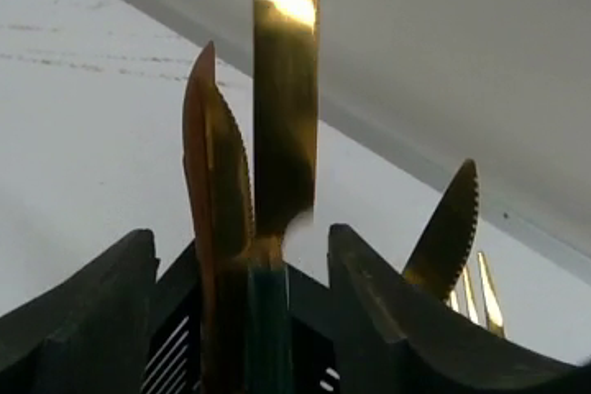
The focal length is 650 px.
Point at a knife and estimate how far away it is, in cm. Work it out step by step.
Pixel: (437, 260)
Edges: (430, 217), (474, 239)
Size in pixels = sqrt((474 - 430)**2 + (239 - 217)**2) = 49 px
True size ~ 1.3 cm
Depth = focal length * true size / size in pixels = 650 * 1.3 / 49 = 17.2 cm
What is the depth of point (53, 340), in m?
0.083
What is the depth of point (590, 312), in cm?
36.8
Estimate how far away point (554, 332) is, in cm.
35.8
